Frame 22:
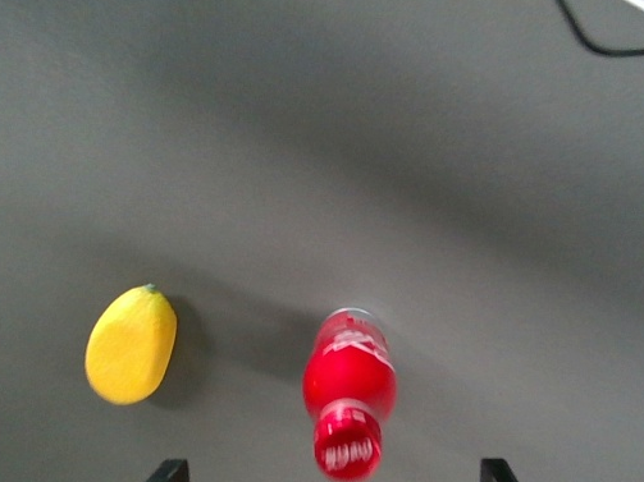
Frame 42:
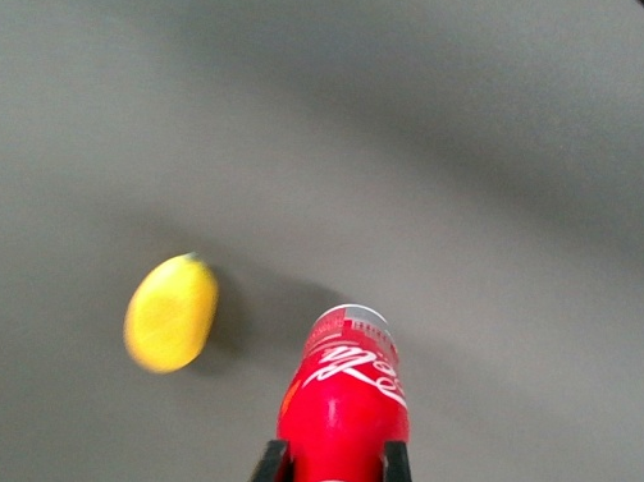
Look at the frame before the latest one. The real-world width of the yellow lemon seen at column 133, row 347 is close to 5.1 cm.
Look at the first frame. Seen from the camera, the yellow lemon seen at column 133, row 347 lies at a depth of 31.8 cm.
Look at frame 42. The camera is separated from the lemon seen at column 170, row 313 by 32.5 cm.
